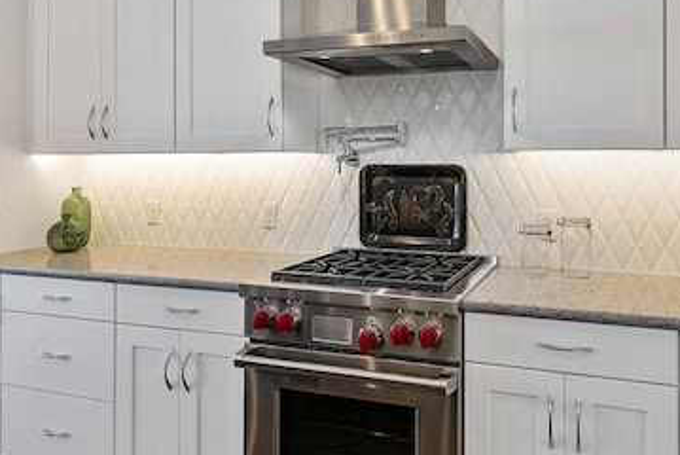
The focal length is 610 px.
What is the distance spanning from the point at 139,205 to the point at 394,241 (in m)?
1.39

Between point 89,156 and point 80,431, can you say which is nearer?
point 80,431

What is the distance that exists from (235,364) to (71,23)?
1831 millimetres

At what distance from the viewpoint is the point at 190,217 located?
3.14m

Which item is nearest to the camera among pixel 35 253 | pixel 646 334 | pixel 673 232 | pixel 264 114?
pixel 646 334

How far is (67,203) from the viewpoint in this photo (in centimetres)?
313

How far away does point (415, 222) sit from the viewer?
8.58ft

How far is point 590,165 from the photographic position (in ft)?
7.45

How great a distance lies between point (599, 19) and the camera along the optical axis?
74.6 inches

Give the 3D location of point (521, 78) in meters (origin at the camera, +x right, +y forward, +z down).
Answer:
(0.64, 2.05, -0.52)

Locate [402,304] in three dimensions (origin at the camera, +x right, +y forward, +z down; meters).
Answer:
(0.20, 1.96, 0.24)

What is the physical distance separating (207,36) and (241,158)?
0.60 meters

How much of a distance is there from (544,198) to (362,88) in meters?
0.93

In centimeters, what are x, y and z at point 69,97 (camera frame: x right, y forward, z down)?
(-124, 300, -62)

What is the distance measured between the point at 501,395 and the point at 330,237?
1.17 m

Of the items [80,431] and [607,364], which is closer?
[607,364]

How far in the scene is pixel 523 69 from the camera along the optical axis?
6.68 feet

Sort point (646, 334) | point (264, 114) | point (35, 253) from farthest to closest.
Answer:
point (35, 253), point (264, 114), point (646, 334)

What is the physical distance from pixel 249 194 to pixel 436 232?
0.94 metres

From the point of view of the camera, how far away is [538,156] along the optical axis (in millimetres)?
2368

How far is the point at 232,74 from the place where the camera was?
2.58 metres

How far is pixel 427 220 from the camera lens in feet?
8.51

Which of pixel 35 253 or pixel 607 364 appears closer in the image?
pixel 607 364
